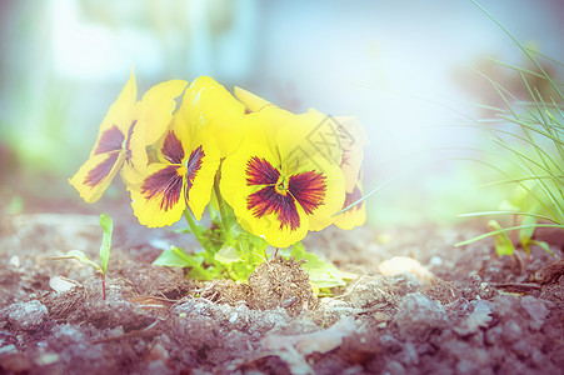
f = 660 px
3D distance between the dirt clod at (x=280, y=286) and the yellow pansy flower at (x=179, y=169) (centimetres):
7.1
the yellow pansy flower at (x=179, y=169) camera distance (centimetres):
30.2
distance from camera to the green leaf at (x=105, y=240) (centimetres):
29.4
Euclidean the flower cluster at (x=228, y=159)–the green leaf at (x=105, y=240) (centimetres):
6.7
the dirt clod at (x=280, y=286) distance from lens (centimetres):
29.7
